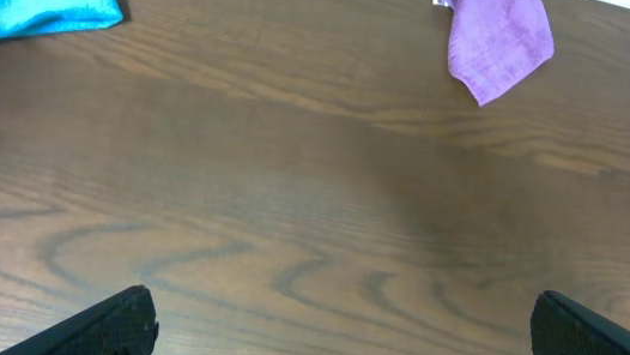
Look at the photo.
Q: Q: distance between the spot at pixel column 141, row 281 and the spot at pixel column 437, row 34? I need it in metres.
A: about 0.503 metres
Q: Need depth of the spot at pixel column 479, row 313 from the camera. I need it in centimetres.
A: about 41.8 centimetres
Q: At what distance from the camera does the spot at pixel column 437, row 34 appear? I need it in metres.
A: about 0.564 metres
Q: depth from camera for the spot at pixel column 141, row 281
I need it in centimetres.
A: about 39.7 centimetres
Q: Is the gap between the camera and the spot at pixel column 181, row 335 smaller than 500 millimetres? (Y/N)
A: Y
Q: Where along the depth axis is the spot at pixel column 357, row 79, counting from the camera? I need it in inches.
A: about 20.4 inches
